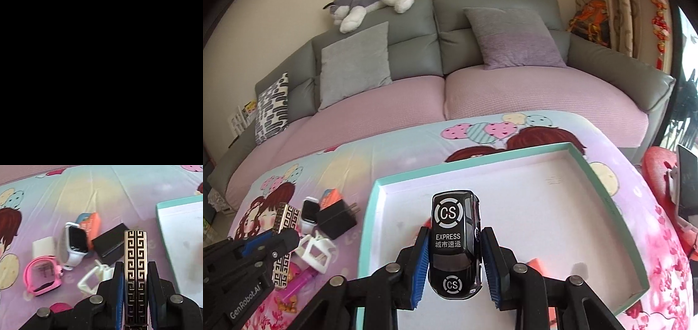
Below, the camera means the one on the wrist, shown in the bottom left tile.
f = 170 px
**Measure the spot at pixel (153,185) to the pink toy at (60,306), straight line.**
~262 mm

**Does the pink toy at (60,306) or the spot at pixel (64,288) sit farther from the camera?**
the spot at pixel (64,288)

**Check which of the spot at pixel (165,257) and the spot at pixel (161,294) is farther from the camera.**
the spot at pixel (165,257)

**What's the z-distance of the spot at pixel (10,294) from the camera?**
~249 mm

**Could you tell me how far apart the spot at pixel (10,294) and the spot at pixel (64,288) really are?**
~101 mm

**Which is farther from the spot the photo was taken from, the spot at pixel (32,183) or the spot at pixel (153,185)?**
the spot at pixel (32,183)

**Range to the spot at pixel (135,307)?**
~103 mm

